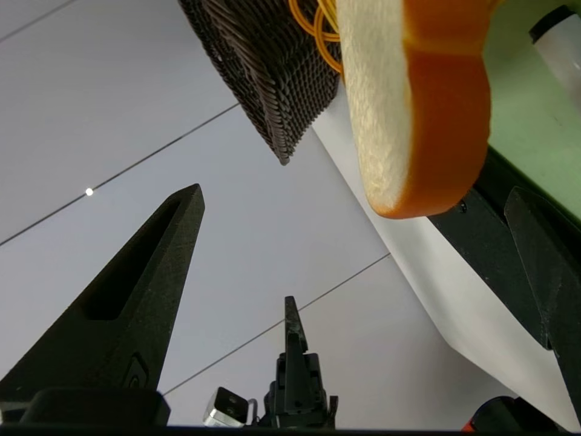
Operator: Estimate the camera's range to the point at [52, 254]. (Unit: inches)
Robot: 29.3in
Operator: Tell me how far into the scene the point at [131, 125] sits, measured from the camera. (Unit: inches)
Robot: 24.8in
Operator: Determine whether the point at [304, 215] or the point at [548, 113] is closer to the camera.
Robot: the point at [548, 113]
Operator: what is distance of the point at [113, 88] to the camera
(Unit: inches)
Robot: 20.5in
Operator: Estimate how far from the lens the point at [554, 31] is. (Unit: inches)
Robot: 5.1in
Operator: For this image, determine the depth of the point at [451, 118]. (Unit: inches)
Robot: 3.7in
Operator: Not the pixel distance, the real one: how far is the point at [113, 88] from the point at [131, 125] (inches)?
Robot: 4.4in
